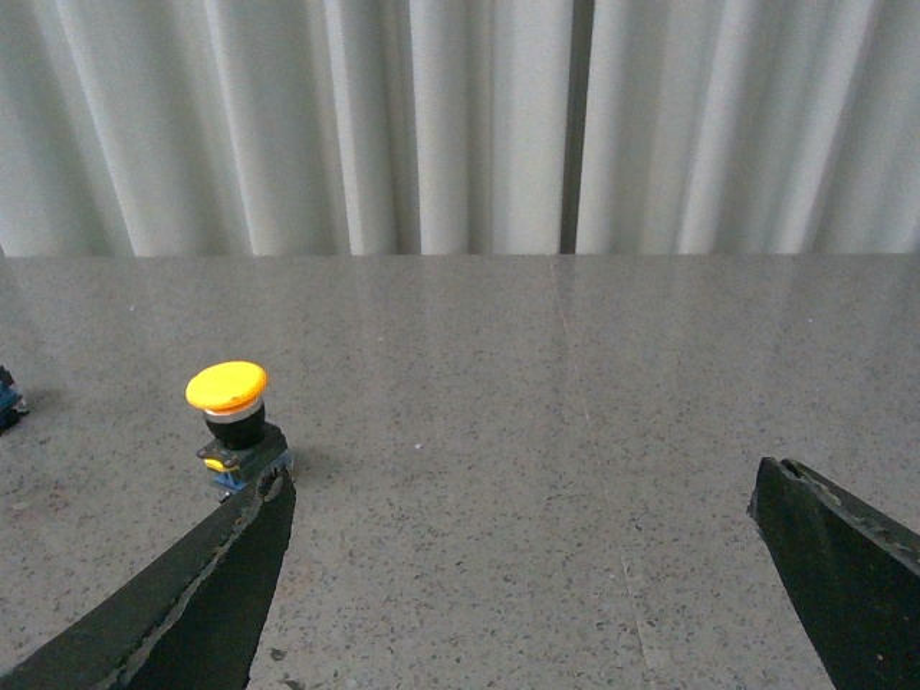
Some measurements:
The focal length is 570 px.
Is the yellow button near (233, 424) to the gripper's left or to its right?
left

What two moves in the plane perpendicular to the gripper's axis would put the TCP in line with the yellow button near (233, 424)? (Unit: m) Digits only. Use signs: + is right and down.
[-0.123, 0.107]

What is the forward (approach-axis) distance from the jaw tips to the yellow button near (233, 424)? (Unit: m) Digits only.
0.155

